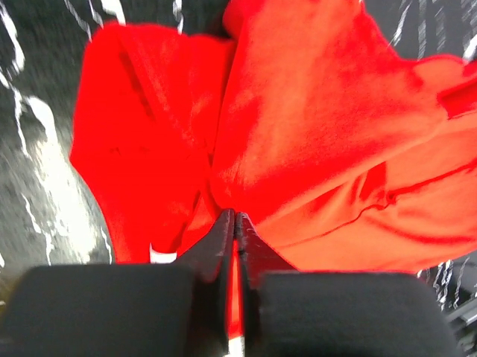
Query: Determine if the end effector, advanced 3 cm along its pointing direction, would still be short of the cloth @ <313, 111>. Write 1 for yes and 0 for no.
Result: 1
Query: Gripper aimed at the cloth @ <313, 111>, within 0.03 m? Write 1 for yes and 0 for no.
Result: 0
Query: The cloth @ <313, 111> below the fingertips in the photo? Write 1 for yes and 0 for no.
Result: 0
